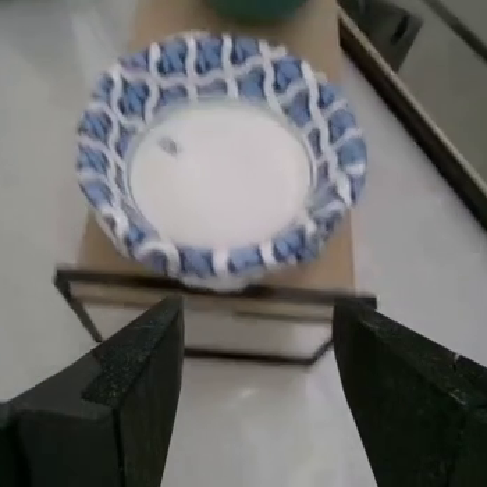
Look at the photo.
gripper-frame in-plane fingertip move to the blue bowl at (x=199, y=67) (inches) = left: 1.1, then up: 2.3
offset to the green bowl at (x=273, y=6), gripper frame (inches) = right: 1.5, then up: 4.5, then forward: 14.7
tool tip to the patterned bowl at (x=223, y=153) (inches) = 9.6
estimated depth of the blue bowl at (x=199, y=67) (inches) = 13.3
